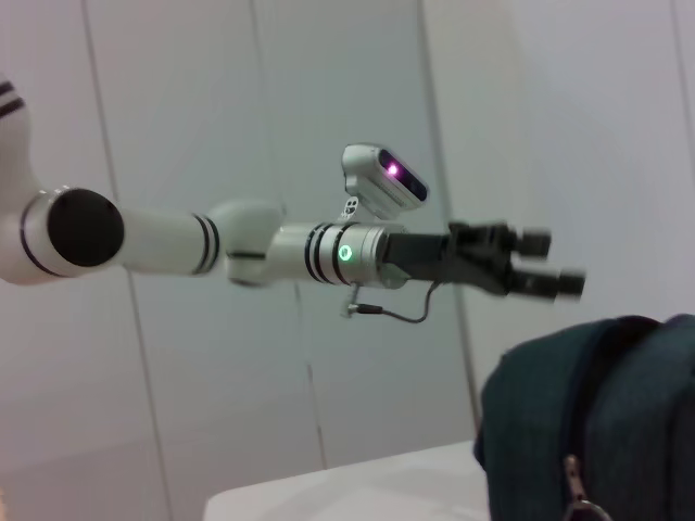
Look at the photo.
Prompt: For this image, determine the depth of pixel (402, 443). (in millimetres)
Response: Somewhere near 1468 millimetres.

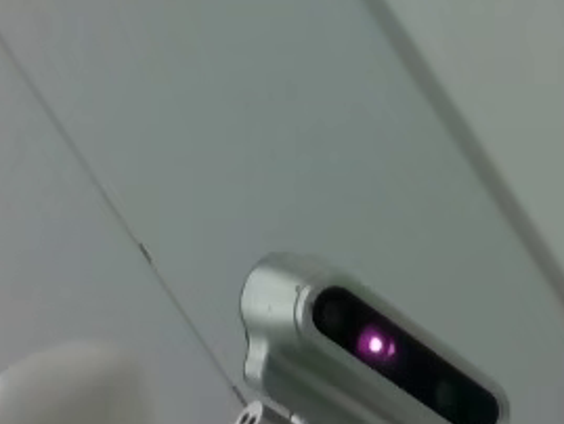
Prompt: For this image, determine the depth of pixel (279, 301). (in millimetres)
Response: Somewhere near 409 millimetres.

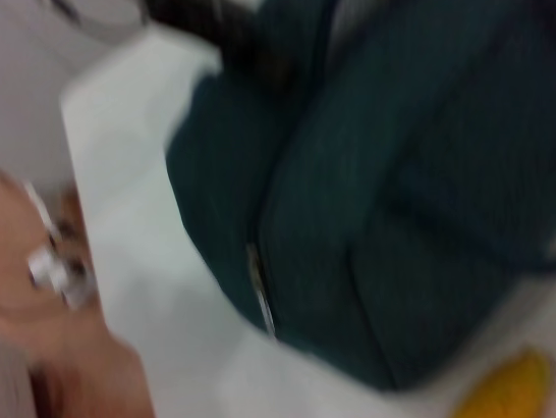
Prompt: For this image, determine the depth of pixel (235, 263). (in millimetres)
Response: Somewhere near 311 millimetres.

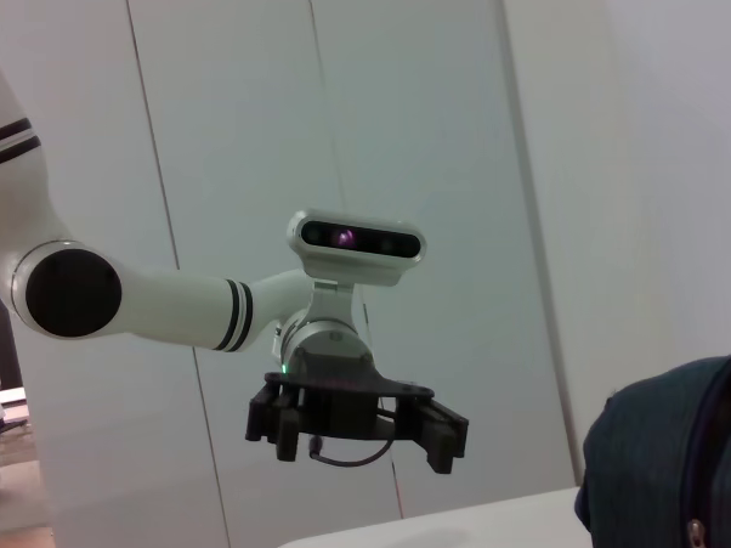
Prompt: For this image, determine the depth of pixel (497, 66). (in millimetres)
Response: Somewhere near 1366 millimetres.

